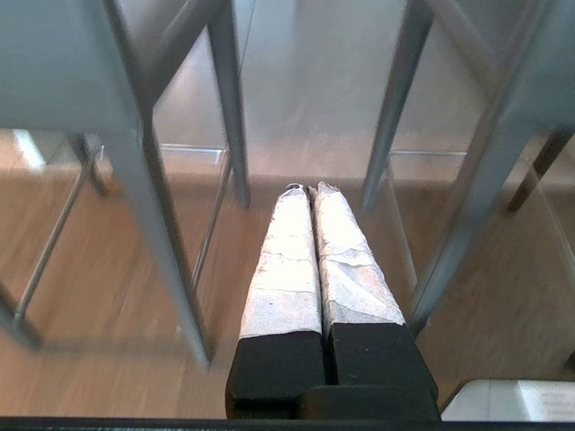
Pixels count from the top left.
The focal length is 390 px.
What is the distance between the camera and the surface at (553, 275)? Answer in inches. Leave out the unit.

35.1

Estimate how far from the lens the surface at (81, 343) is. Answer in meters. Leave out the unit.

0.754

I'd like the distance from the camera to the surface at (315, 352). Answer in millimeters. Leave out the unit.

64

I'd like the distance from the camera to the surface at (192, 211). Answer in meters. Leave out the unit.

0.995

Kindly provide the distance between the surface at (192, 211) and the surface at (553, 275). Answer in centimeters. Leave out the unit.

86.3

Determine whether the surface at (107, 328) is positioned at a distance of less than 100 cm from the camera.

Yes.

